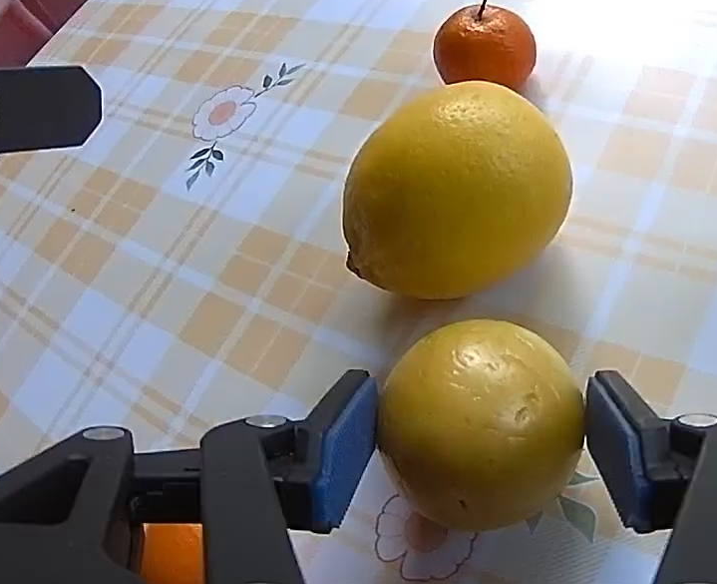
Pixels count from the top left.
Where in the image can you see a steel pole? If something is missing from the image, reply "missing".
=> missing
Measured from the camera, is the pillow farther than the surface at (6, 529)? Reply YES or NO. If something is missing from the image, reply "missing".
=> missing
How far does the camera sit from the surface at (449, 407) (inches)? Digits only.
=> 4.8
Range to the surface at (444, 248) (inches)? Digits only.
=> 7.2
